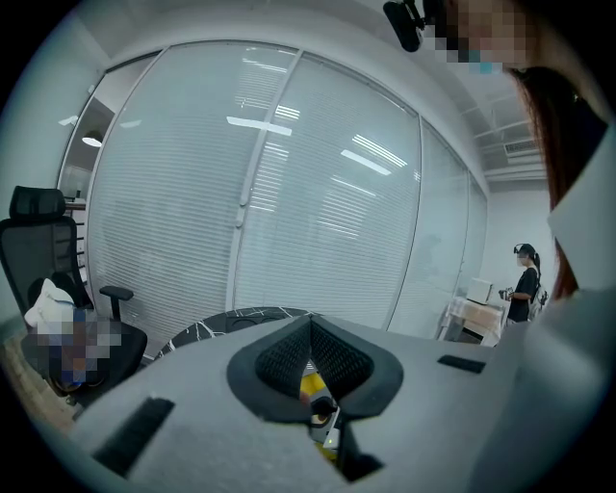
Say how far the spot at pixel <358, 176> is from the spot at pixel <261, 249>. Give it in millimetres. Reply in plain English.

I get 638 mm.

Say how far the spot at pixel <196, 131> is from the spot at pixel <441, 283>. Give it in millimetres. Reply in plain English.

I get 2085 mm.

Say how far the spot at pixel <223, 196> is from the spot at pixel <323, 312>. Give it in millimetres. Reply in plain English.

I get 778 mm.

